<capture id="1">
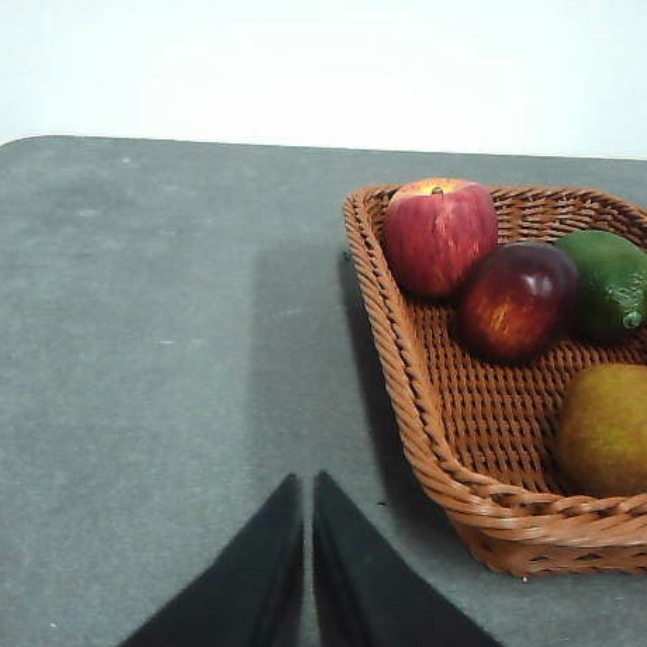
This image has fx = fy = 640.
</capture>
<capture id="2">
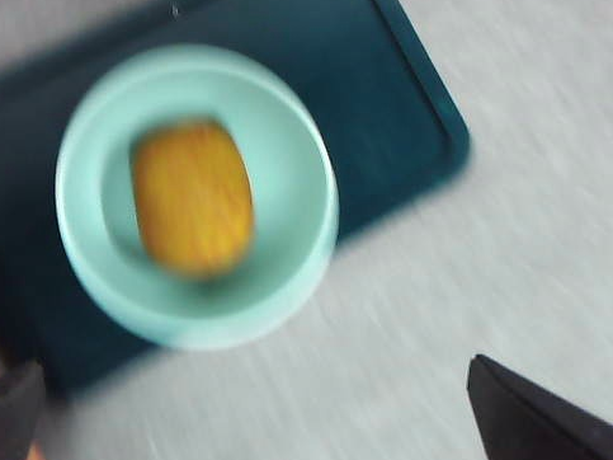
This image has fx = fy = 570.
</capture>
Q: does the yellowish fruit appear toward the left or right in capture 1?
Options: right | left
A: right
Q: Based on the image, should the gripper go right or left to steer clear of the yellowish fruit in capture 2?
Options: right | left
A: right
